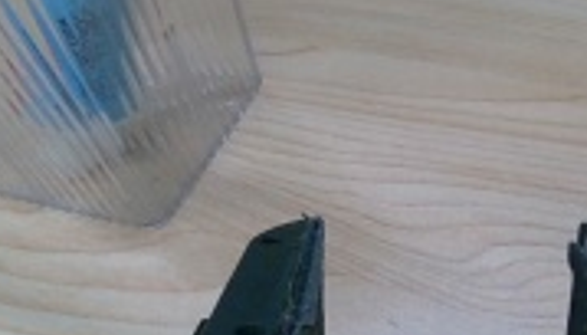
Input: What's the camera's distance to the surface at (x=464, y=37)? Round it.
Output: ~11 in
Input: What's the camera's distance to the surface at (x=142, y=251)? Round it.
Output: ~9 in
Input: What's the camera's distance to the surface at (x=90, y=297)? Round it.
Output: ~9 in
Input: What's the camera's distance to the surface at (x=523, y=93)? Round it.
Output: ~10 in
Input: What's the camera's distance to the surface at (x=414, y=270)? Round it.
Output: ~8 in
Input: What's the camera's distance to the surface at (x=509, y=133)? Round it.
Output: ~9 in
